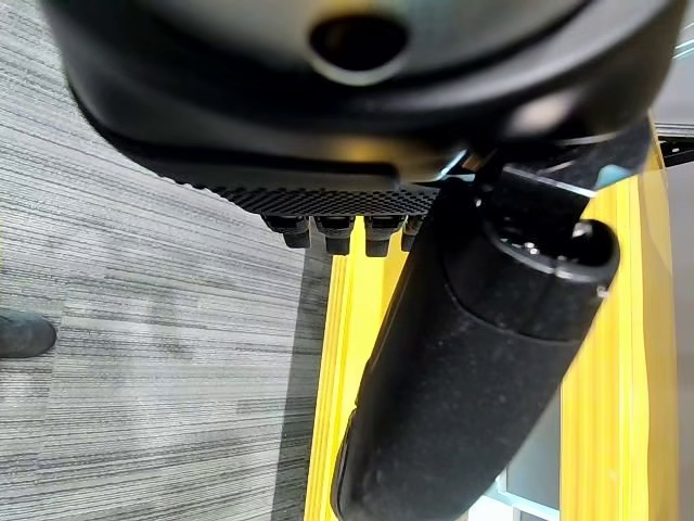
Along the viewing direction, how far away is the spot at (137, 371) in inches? Along the camera's viewing axis, the spot at (137, 371) is 21.3 in out.
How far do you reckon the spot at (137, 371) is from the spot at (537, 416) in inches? Between the spot at (137, 371) and the spot at (537, 416), the distance is 25.1 in.
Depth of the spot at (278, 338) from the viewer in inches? Seen from the camera, the spot at (278, 338) lies at a depth of 27.8 in.
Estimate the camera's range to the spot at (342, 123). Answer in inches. The spot at (342, 123) has a depth from the camera of 2.0 in.
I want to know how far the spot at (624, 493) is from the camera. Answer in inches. In this image, the depth of the spot at (624, 493) is roughly 10.6 in.
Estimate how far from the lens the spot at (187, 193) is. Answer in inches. Relative to the camera, the spot at (187, 193) sits at a depth of 23.8 in.
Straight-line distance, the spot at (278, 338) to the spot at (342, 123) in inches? A straight line from the spot at (278, 338) to the spot at (342, 123) would be 27.5 in long.
